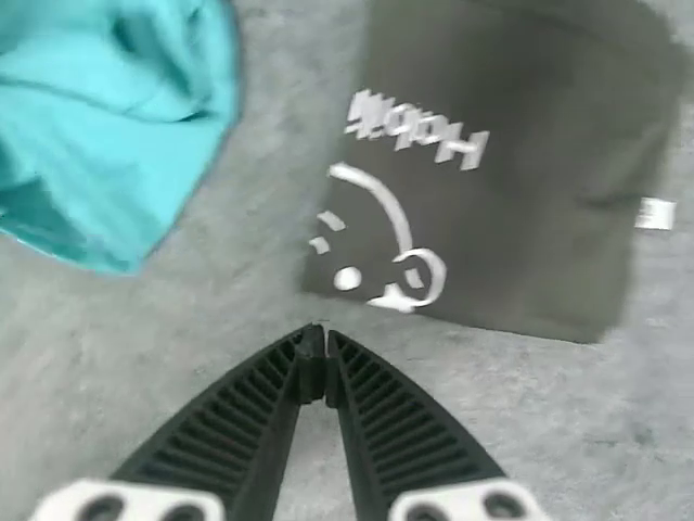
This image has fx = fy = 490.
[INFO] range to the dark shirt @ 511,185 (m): 0.24
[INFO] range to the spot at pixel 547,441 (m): 0.29
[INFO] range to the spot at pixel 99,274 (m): 0.25
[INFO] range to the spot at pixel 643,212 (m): 0.24
